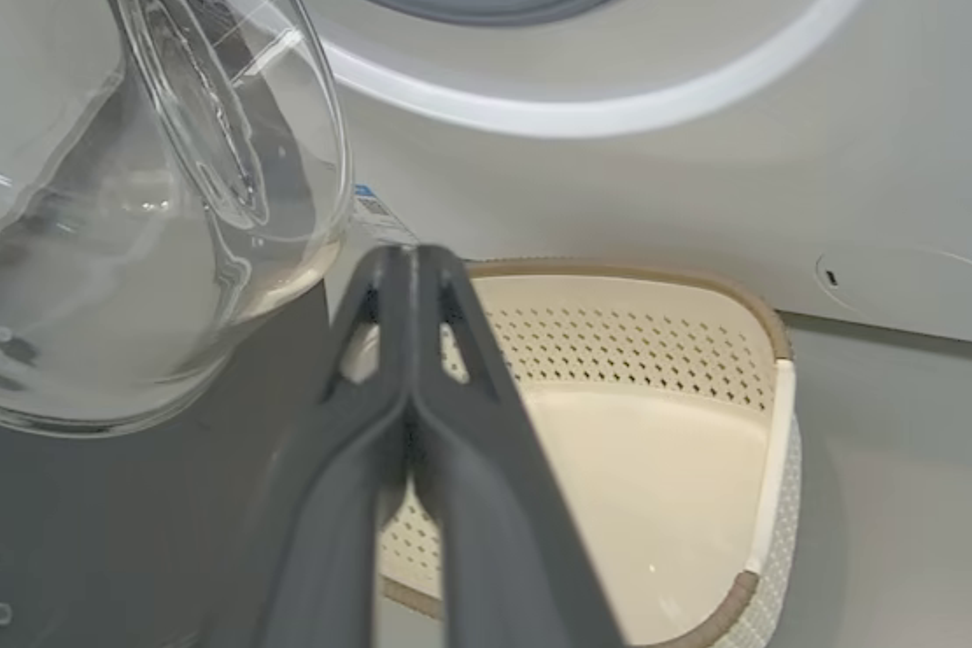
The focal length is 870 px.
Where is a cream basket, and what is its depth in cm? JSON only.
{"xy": [647, 354], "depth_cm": 60.4}
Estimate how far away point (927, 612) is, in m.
0.481
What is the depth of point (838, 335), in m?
0.607
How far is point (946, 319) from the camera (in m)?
0.511
